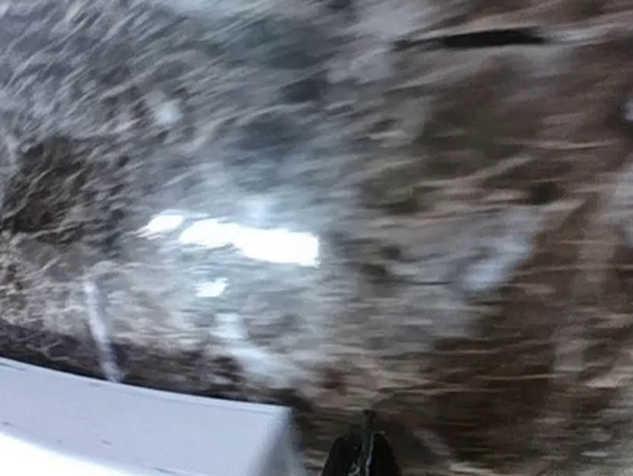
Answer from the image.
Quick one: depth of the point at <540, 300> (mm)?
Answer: 77mm.
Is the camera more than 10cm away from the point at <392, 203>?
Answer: No.
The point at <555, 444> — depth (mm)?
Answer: 87mm.
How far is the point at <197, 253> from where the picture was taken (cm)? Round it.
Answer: 9cm.
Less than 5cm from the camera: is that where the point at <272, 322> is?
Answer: No.
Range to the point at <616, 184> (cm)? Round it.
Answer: 7cm.
